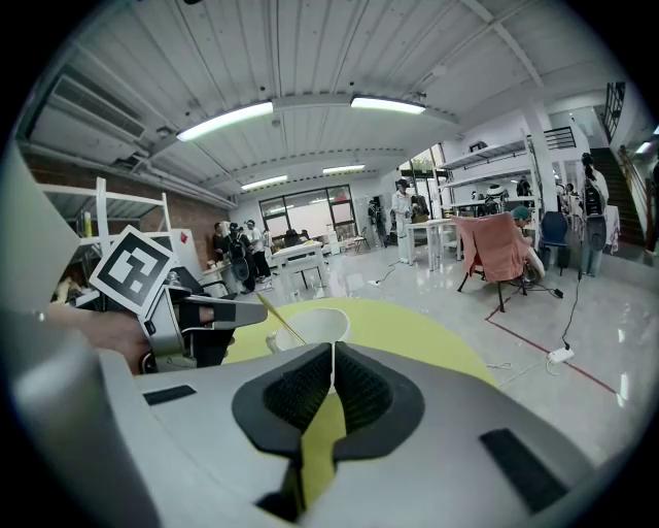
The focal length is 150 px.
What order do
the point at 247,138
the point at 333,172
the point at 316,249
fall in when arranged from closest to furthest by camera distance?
the point at 316,249, the point at 247,138, the point at 333,172

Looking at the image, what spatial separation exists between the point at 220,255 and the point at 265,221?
5.987 feet

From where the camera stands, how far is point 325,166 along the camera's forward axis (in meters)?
4.36

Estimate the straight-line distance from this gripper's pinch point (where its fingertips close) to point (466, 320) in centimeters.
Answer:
168.5

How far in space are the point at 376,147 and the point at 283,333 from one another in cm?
523.8

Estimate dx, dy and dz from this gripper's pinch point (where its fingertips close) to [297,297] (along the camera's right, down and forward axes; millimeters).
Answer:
(-608, 496, 2533)

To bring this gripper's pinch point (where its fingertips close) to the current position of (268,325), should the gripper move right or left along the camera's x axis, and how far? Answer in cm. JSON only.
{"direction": "left", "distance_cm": 17.5}

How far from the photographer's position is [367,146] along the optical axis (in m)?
3.75

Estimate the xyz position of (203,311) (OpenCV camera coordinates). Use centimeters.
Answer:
(-14.5, 5.2, 14.2)

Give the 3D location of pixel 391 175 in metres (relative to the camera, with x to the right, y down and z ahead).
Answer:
(2.148, -3.264, 5.015)

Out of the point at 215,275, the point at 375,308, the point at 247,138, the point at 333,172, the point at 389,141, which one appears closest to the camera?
the point at 375,308

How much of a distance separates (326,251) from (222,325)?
5.17 meters

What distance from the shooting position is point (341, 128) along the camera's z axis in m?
2.71

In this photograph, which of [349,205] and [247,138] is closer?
[247,138]

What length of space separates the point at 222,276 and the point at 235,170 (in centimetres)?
277.4

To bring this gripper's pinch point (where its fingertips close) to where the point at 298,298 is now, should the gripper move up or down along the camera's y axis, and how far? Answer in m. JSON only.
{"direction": "down", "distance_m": 0.503}

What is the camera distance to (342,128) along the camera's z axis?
8.919 ft

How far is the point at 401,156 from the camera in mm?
4038

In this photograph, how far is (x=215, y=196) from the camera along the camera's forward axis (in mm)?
3527

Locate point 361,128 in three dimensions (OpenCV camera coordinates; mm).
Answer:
(657, -3076, 2802)

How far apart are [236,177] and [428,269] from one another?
490.3cm

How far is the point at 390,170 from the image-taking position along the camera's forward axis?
4.81 m

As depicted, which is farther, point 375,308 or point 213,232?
point 213,232

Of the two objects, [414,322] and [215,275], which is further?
[215,275]

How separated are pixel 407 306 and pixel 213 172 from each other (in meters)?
4.93

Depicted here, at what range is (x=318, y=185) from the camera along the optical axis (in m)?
4.87

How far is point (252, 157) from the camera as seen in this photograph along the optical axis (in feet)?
9.94
